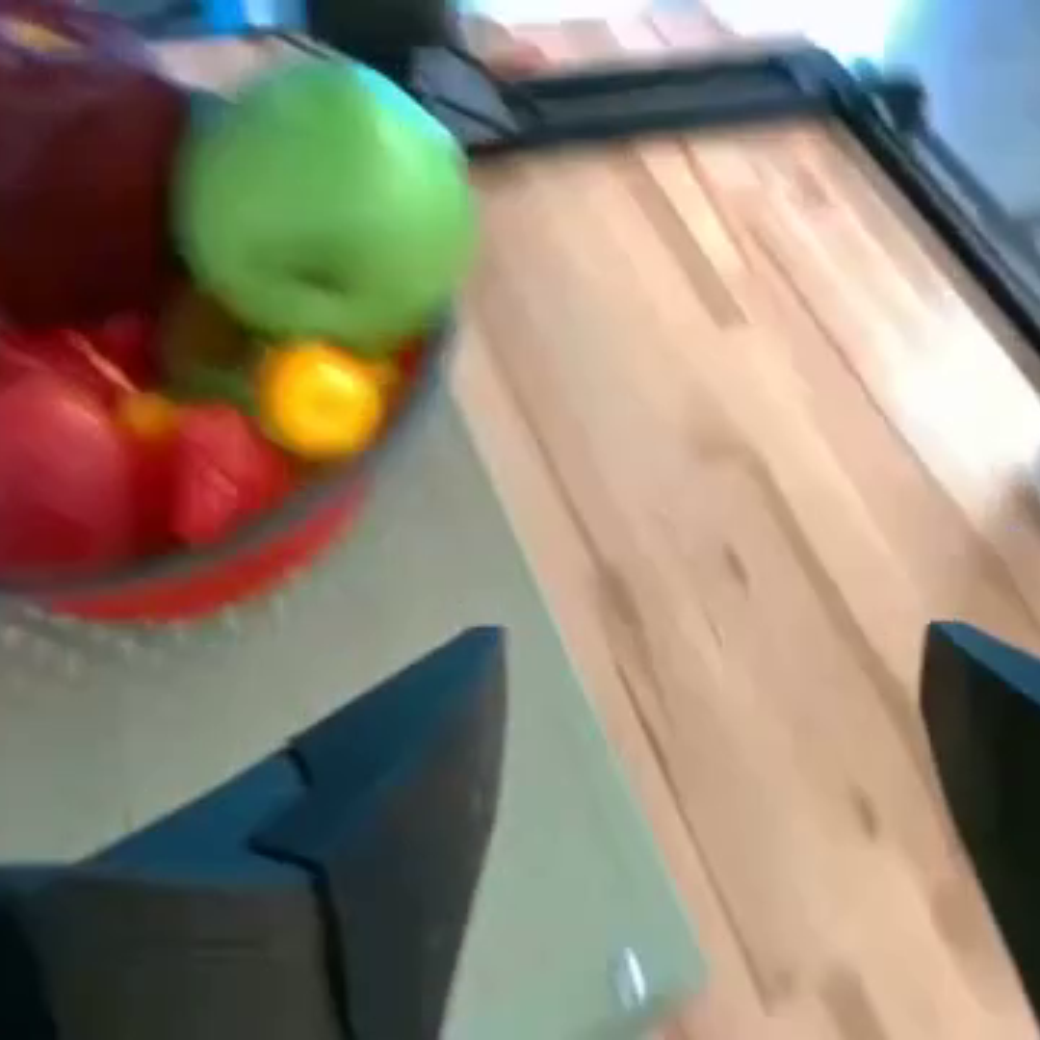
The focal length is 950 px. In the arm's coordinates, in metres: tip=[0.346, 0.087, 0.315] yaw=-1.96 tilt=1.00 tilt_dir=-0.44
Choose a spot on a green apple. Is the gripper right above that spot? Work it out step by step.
Green apple: pixel (322, 192)
Going straight down, the gripper lands at: (627, 983)
Gap right in the image: about -0.089 m
Gap up in the image: about 0.153 m
Image right, in the arm's axes = (cos(yaw), sin(yaw)) = (cos(-1.96), sin(-1.96)) = (-0.379, -0.925)
Image up, in the arm's axes = (-sin(yaw), cos(yaw)) = (0.925, -0.379)
Move = gap right * image right + gap up * image up = -0.089 * (-0.379, -0.925) + 0.153 * (0.925, -0.379) = (0.175, 0.024) m
New position = tip + move = (0.346, 0.087) + (0.175, 0.024) = (0.521, 0.111) m
Length of the move = sqrt(0.175^2 + 0.024^2) = 0.177 m
Lined up (within 0.02 m)? 0.177 >= 0.02, so no
